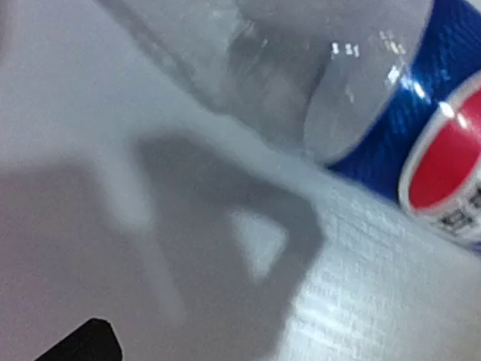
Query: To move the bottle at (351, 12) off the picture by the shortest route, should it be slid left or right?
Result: right
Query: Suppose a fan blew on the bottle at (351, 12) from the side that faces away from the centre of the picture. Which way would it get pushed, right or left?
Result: left
